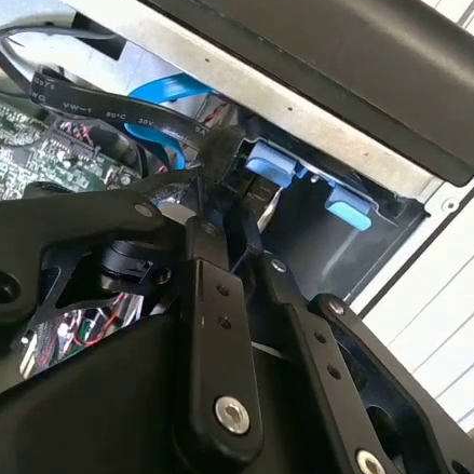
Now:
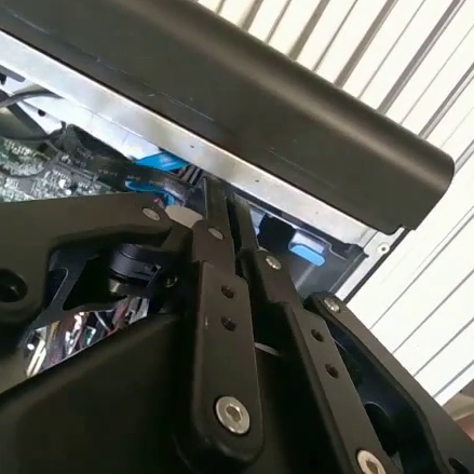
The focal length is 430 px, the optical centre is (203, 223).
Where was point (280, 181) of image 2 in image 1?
[321, 111]
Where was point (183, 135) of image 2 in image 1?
[198, 48]
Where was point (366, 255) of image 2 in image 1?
[427, 214]
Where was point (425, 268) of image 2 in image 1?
[468, 262]
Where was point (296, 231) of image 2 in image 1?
[334, 188]
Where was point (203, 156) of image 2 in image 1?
[222, 74]
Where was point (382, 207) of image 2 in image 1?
[454, 148]
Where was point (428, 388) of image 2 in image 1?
[465, 400]
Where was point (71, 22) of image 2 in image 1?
out of view
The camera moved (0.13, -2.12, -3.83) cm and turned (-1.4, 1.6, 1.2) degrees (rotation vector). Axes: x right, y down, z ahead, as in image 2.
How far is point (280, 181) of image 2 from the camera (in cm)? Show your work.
In image 1: (321, 111)
Lens distortion: small
Corrected for the turn = (321, 111) rotated by (1.4, -1.6, -1.2) degrees = (306, 98)
Parallax in y = 98 - 181 = -83 px
Pixels from centre = 98 - 223 = -125 px
Depth = (focal length × move down - pixels from centre × move ahead) / parallax = (430 × (-2.12) - (-125) × (-3.83)) / (-83) = (-911.6 - 478.75) / (-83) = -1390.35 / (-83) = 16.8 cm
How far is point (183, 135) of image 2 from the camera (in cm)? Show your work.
In image 1: (198, 48)
Lens distortion: small
Corrected for the turn = (198, 48) rotated by (1.4, -1.6, -1.2) degrees = (182, 36)
Parallax in y = 36 - 135 = -99 px
Pixels from centre = 36 - 223 = -187 px
Depth = (focal length × move down - pixels from centre × move ahead) / parallax = (430 × (-2.12) - (-187) × (-3.83)) / (-99) = (-911.6 - 716.21) / (-99) = -1627.81 / (-99) = 16.4 cm
